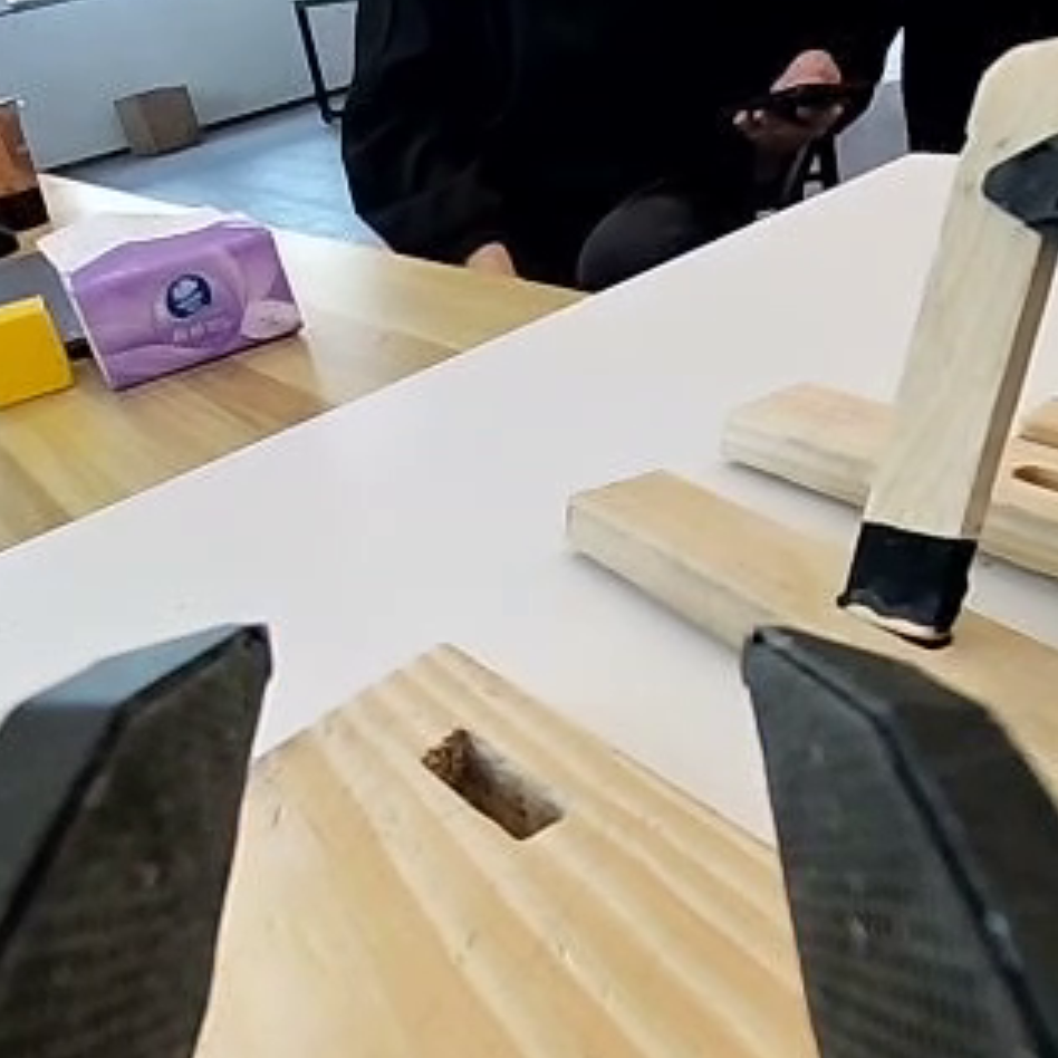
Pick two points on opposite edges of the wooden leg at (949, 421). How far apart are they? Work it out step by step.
True span ~ 13.1 cm
Endpoints: (892, 631), (1055, 40)
Span in pixels = sqrt((1055 - 892)**2 + (631 - 40)**2) = 613 px
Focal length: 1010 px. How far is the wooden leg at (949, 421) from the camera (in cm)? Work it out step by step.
Depth = focal length * true span / span in pixels = 1010 * 13.1 / 613 = 21.6 cm
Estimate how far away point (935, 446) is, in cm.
22.9
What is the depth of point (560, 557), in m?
0.330
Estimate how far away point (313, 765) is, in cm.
23.6
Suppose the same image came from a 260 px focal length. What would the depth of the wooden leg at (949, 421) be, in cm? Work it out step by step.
Depth = focal length * true span / span in pixels = 260 * 13.1 / 613 = 5.6 cm
